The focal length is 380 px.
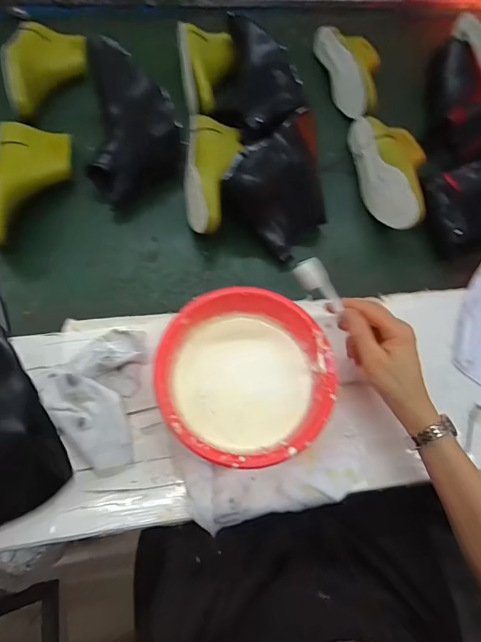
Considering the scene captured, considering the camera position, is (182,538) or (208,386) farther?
(182,538)

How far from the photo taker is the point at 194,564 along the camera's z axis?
456mm

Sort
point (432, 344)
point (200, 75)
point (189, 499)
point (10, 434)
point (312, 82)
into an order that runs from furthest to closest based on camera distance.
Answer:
point (312, 82)
point (200, 75)
point (432, 344)
point (189, 499)
point (10, 434)

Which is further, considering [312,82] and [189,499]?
[312,82]

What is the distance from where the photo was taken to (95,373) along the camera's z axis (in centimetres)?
43.0

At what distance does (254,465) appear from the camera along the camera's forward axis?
37.2 cm

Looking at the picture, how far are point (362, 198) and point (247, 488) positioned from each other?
49.8 centimetres

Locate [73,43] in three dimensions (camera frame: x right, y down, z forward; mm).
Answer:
(-300, -496, 679)

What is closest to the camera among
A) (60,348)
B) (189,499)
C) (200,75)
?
(189,499)

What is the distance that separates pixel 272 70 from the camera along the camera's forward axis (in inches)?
25.63

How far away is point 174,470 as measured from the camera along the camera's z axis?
0.43 metres

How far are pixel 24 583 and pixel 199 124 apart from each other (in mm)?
801

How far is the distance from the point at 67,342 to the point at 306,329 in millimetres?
294

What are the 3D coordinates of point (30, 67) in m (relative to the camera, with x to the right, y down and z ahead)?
(-0.358, -0.432, 0.645)

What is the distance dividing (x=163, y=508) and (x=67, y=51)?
764 mm

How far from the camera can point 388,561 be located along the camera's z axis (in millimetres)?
459

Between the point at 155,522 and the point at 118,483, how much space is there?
0.06 m

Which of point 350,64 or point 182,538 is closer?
point 182,538

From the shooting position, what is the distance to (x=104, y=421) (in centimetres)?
42.9

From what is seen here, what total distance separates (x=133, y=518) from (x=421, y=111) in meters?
0.90

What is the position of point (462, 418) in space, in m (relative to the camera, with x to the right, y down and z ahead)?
(0.283, 0.124, 0.483)

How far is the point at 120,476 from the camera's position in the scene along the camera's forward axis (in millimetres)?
419

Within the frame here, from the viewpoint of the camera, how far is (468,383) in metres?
0.50
